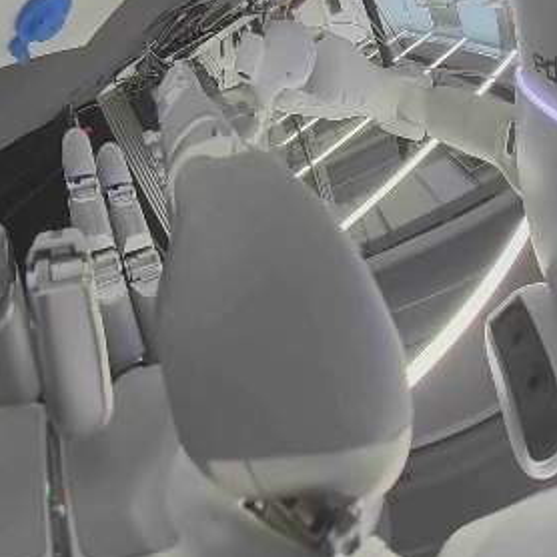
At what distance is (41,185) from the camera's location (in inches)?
24.94

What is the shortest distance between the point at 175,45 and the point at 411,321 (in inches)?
120.62

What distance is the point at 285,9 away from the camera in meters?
0.83

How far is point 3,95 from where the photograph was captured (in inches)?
7.68

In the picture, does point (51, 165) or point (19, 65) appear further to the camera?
point (51, 165)

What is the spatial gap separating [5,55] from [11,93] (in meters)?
0.12

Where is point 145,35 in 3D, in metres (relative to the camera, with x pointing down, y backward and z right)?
(-0.463, -0.471, -0.298)

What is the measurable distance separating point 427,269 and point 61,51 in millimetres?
3506

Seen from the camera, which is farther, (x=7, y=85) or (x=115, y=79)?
(x=115, y=79)

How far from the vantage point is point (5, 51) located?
0.427 feet

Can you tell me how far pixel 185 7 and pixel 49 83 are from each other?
1.184ft

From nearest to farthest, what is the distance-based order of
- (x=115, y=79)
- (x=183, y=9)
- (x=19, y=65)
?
(x=19, y=65)
(x=183, y=9)
(x=115, y=79)

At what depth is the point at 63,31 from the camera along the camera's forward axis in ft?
0.63

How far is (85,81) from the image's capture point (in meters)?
0.44

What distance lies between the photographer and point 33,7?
4.32 inches

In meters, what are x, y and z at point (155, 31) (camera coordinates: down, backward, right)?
(-0.479, -0.484, -0.278)

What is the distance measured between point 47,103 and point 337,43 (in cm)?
58.0

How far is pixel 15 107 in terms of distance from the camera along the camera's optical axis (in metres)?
0.25

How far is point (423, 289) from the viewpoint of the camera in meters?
2.98

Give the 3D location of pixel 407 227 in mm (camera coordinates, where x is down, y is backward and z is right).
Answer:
(-446, -3388, 1690)

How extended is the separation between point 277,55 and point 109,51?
39.0cm

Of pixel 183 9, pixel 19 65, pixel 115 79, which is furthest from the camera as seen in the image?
pixel 115 79
